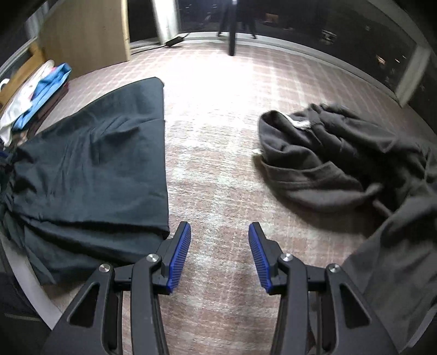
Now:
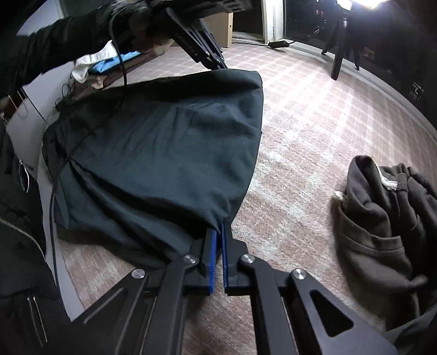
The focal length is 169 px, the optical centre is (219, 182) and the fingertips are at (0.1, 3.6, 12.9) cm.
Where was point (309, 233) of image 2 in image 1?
[243, 192]
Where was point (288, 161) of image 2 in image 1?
[203, 143]
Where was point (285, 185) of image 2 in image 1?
[207, 163]
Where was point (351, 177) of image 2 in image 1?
[262, 133]
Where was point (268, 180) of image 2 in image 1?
[192, 164]
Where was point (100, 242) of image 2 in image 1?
[82, 281]
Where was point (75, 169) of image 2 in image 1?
[32, 226]
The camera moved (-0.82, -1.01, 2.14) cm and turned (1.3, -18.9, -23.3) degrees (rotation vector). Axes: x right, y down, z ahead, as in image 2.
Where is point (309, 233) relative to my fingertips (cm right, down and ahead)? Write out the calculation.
Match in image 1: (243, 192)
Lens distortion: too large to triangulate
Estimated depth ≈ 11.3 cm
Right of the camera ≈ 6.9 cm
Down from the camera ≈ 3.9 cm
From the fingertips = (right, down, depth) − fingertips = (6.9, 3.9, 11.3) − (0.1, 3.6, 12.9) = (6.8, 0.3, -1.6) cm
Would the fingertips close on that exact spot? no
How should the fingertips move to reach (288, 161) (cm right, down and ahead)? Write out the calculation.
Match in image 1: (203, 143)
Lens distortion: too large to triangulate
Estimated depth ≈ 15.0 cm
Right of the camera ≈ 6.5 cm
Down from the camera ≈ -1.9 cm
From the fingertips = (right, down, depth) − fingertips = (6.5, -1.9, 15.0) − (0.1, 3.6, 12.9) = (6.4, -5.5, 2.1) cm
Would the fingertips close on that exact spot? no
